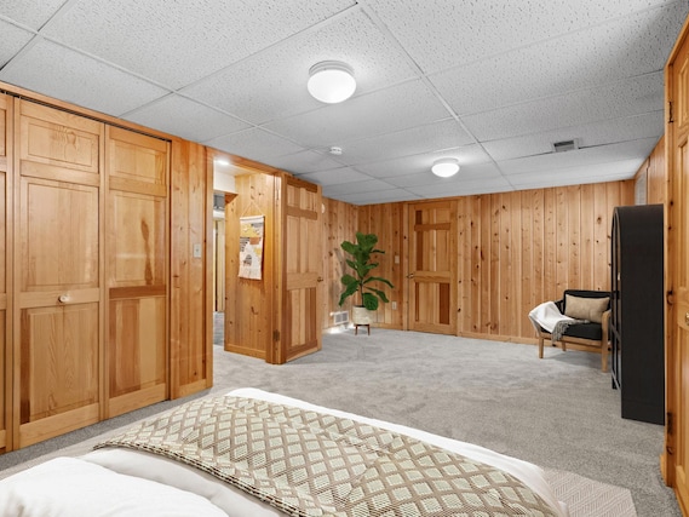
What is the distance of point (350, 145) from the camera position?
11.3ft

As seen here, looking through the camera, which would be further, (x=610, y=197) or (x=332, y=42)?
(x=610, y=197)

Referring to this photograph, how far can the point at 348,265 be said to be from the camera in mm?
6656

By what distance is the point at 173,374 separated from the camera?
3196mm

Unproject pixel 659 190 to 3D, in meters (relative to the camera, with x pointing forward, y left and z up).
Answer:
(3.34, -2.88, 0.62)

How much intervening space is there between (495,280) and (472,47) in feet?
14.6

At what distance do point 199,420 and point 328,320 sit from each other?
5069mm

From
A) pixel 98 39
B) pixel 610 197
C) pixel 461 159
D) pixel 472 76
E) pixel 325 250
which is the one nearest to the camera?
pixel 98 39

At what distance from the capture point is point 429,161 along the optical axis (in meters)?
3.96

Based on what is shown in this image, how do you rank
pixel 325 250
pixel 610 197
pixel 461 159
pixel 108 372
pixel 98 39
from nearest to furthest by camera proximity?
pixel 98 39 → pixel 108 372 → pixel 461 159 → pixel 610 197 → pixel 325 250

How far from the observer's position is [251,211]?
468cm

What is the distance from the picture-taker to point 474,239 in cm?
593

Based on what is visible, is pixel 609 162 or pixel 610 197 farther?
pixel 610 197

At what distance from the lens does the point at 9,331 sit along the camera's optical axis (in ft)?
7.52

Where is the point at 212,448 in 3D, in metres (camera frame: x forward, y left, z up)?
(1.16, 0.42, -0.60)

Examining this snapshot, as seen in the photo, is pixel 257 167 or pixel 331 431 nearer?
pixel 331 431

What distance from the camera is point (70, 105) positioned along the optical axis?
8.36ft

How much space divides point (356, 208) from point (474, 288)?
264 centimetres

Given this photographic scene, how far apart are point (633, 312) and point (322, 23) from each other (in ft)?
9.87

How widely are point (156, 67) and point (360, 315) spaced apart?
4753 millimetres

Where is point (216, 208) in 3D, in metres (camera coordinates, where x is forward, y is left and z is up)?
(7.67, 2.68, 1.04)

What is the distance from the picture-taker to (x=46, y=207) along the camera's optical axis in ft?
8.15

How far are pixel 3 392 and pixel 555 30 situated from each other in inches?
146
